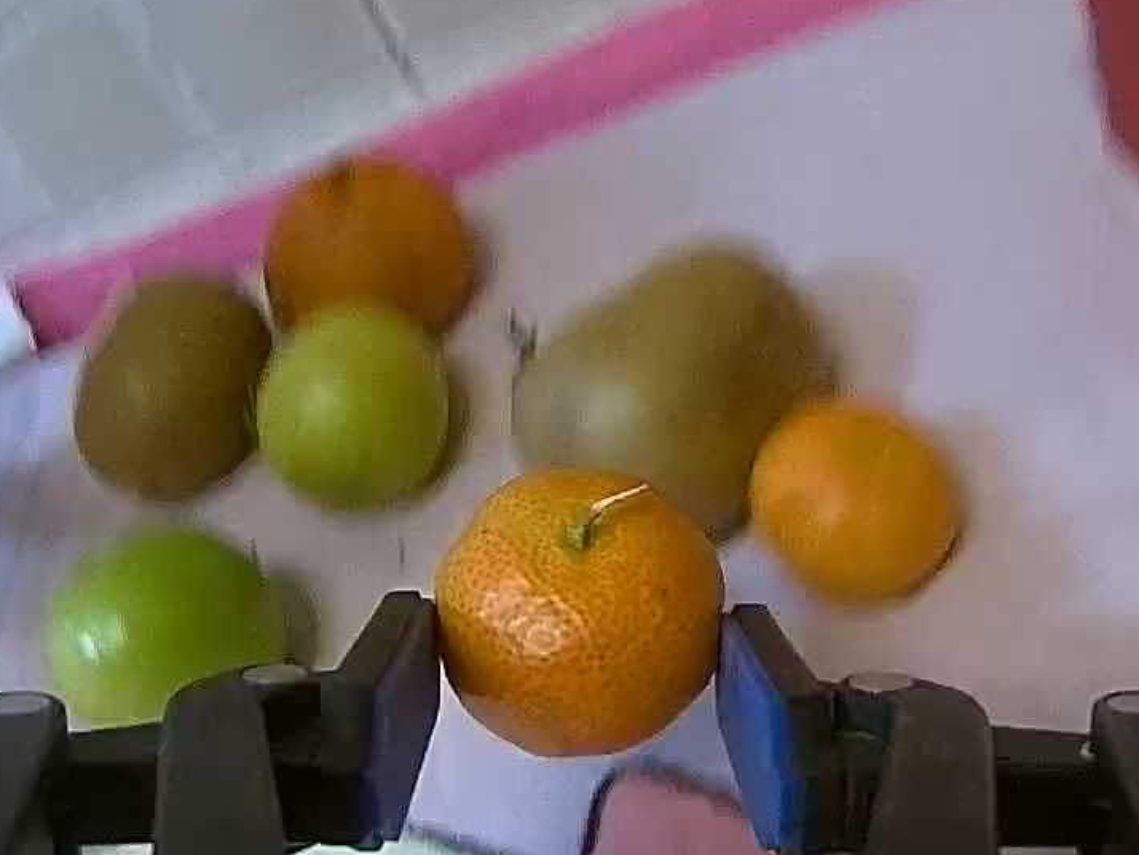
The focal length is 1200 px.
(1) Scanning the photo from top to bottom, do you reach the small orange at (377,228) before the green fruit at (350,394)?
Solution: yes
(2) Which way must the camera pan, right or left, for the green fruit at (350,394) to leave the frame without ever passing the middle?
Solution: right
